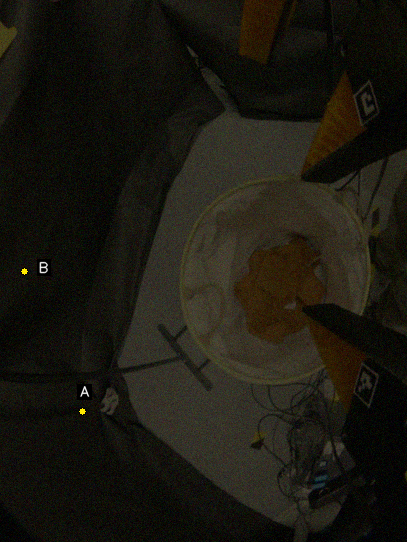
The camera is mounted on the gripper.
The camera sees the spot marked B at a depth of 0.502 metres.
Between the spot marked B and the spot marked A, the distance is 0.602 metres.
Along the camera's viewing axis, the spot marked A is 0.740 metres out.
